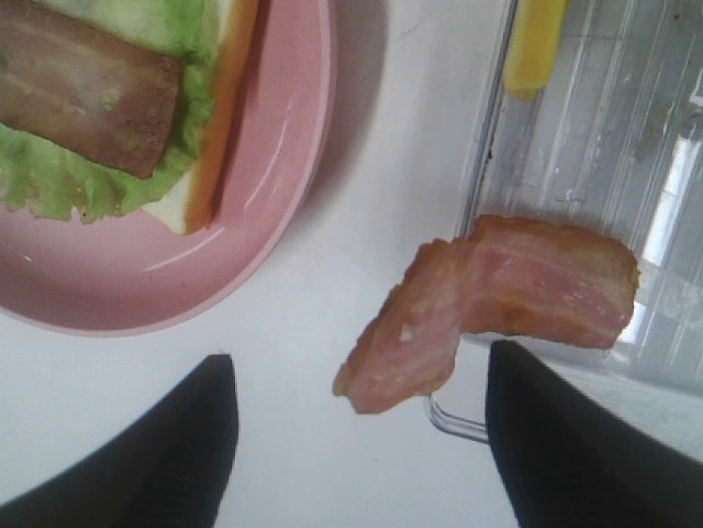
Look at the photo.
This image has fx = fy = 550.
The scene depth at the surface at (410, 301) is 13 cm.
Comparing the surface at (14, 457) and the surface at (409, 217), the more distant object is the surface at (14, 457).
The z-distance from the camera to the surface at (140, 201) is 19 cm.
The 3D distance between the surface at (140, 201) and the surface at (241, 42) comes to 7 cm.
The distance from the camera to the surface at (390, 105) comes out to 19 cm.
